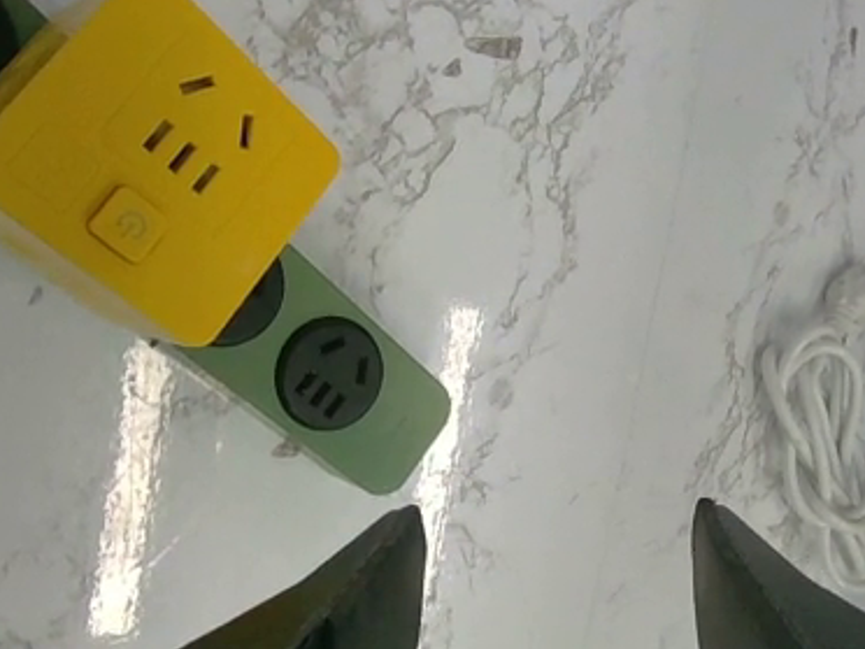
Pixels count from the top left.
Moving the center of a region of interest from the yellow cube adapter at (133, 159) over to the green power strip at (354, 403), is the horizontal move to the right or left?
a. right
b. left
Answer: a.
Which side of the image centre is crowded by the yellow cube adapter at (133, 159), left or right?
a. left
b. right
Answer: a.
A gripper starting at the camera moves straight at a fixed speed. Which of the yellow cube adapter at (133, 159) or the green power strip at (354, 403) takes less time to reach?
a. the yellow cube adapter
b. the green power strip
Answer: a.
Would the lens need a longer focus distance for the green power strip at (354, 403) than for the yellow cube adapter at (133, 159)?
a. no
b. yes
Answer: b.
